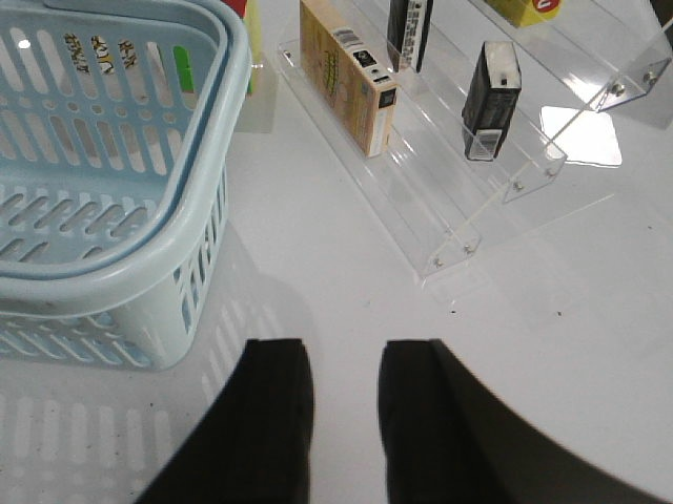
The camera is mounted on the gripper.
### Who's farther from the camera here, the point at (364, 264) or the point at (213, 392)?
I'd go with the point at (364, 264).

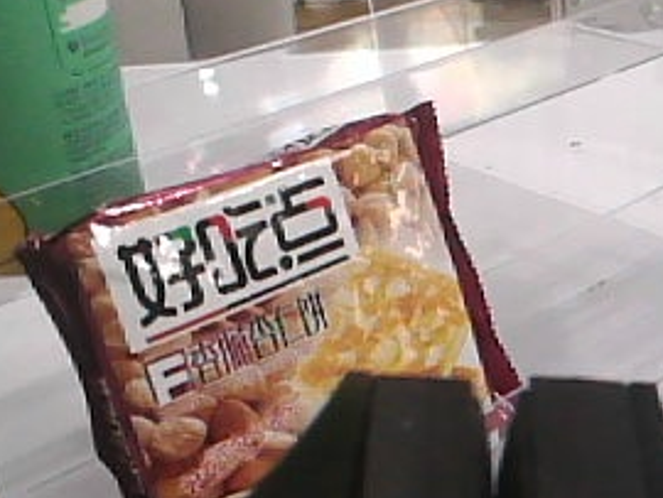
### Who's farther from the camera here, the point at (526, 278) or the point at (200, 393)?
I'd go with the point at (526, 278).

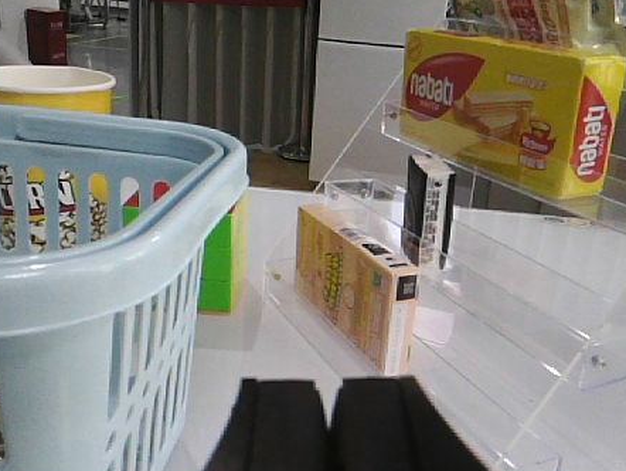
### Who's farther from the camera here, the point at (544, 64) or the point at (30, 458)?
I'd go with the point at (544, 64).

